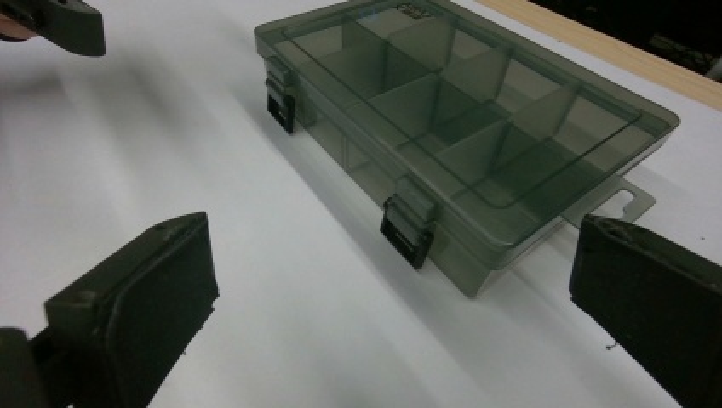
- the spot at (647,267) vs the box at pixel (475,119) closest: The spot at (647,267).
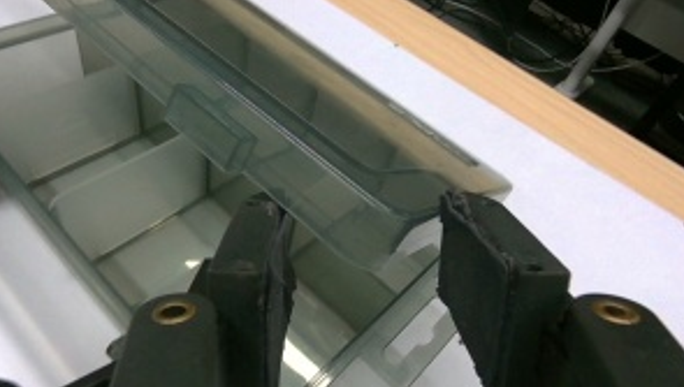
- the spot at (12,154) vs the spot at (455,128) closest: The spot at (12,154).
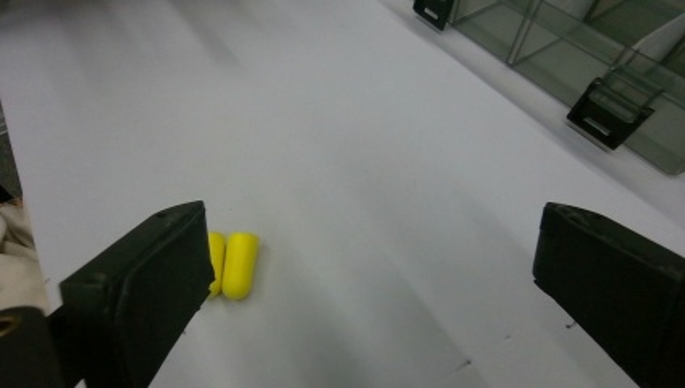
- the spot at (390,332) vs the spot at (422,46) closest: The spot at (390,332).
